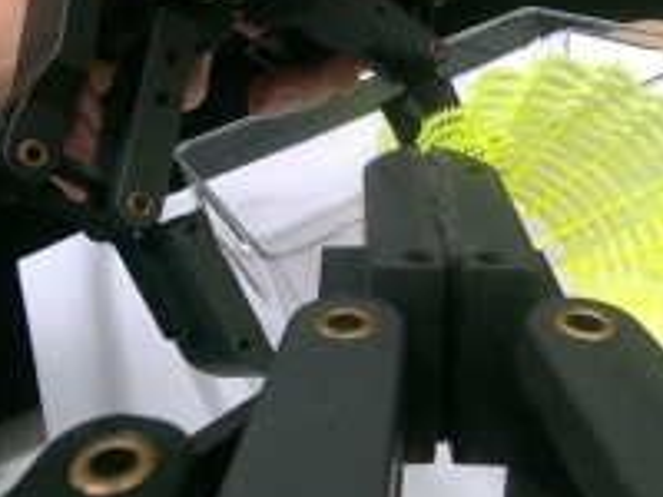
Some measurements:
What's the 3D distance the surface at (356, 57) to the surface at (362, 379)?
About 156 millimeters.
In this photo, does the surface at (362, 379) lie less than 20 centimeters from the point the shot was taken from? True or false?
true
